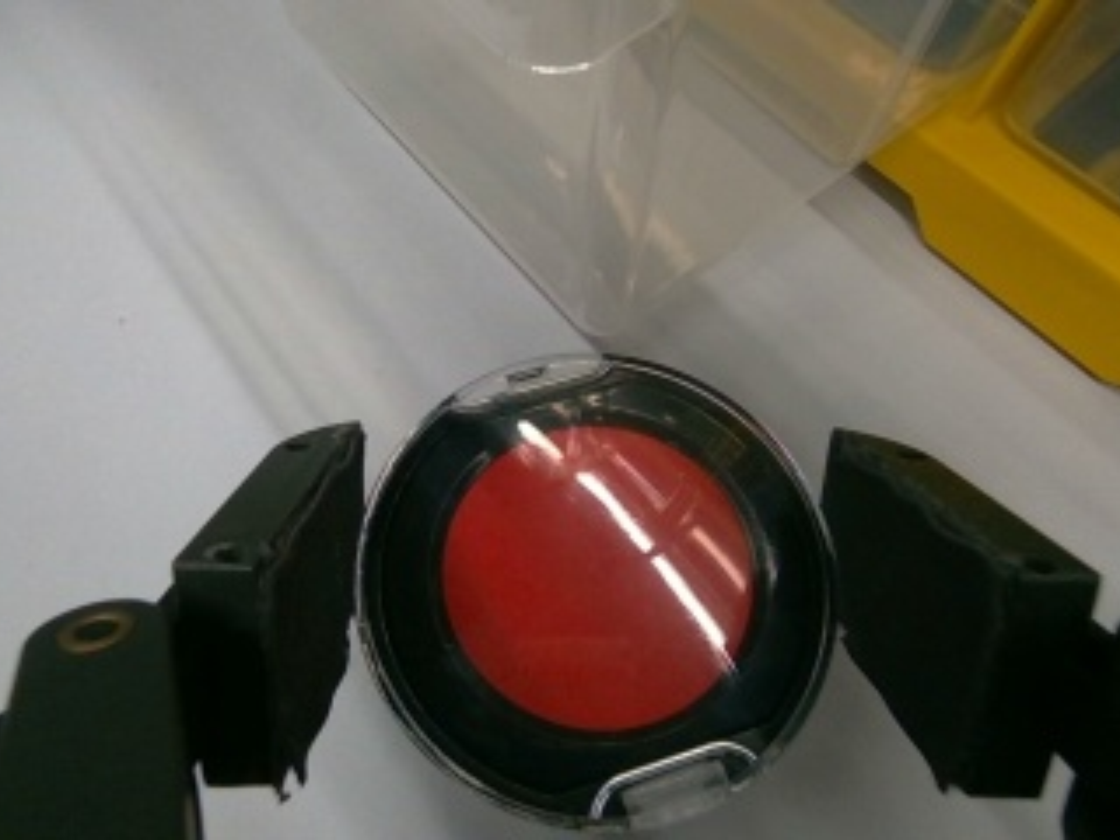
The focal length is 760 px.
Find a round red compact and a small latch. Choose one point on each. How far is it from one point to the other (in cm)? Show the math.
Round red compact: at (593, 589), depth ≈ 8.5 cm
Small latch: at (677, 792), depth ≈ 7.8 cm
Difference across the image ≈ 2.1 cm
Depth difference = 8.5 - 7.8 = 0.7 cm
Distance = √(difference across the image² + depth difference²) = √(2.1² + 0.7²) = 2.2 cm
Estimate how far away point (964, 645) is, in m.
0.070
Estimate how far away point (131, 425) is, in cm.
16.0
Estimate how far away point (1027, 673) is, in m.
0.067
